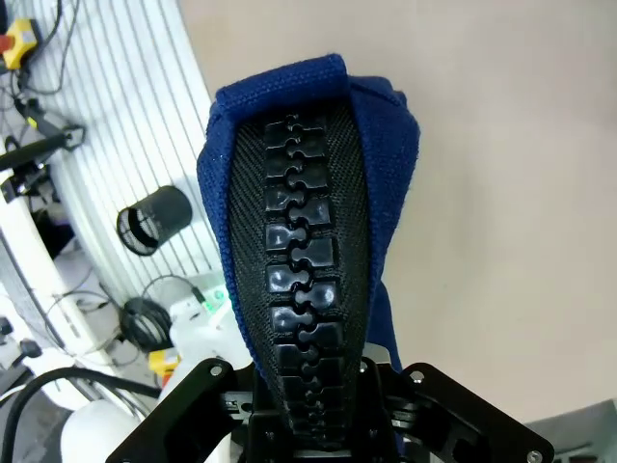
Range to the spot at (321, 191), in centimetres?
6.5
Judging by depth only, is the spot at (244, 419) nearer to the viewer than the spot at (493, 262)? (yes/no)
yes
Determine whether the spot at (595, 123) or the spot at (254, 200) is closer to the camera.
spot at (254, 200)
